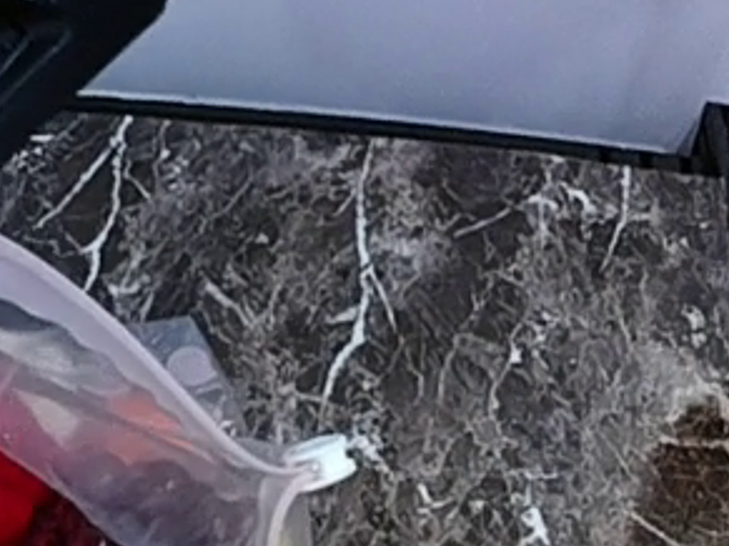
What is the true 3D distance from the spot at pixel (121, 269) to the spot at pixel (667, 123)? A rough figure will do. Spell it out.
Four hundred one millimetres.
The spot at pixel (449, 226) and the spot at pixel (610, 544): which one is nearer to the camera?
The spot at pixel (610, 544).
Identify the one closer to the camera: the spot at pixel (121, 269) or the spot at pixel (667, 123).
The spot at pixel (121, 269).
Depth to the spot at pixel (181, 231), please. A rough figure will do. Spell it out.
Five hundred eleven millimetres.
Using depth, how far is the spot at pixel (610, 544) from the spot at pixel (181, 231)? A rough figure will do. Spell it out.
Three hundred three millimetres.
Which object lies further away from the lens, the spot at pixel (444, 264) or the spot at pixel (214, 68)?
The spot at pixel (214, 68).
